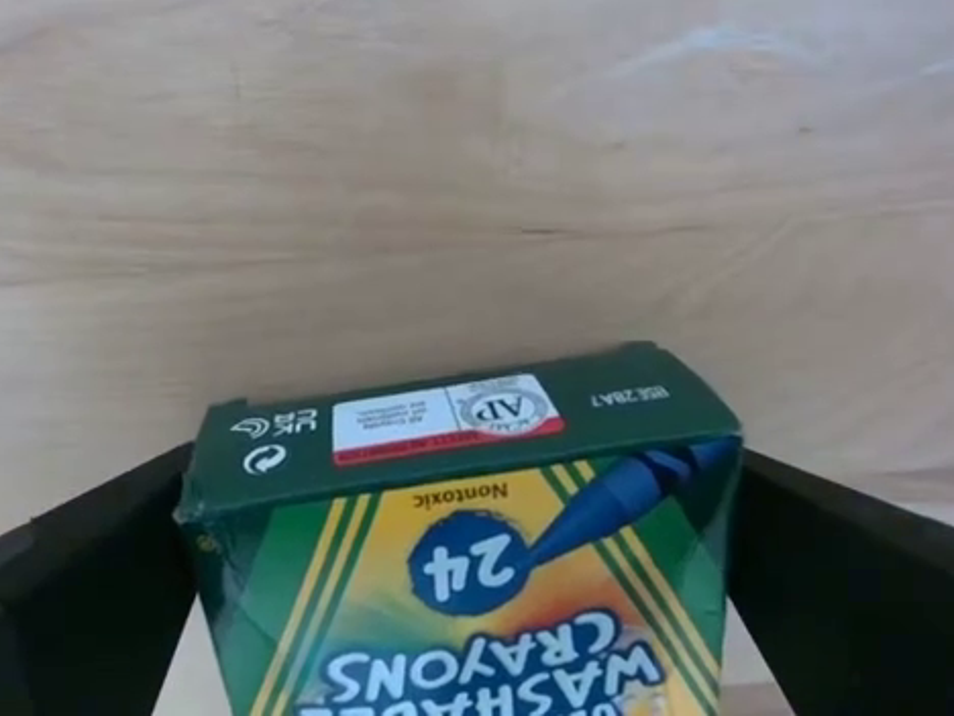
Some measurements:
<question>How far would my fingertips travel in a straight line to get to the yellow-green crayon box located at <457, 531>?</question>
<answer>25 millimetres.</answer>
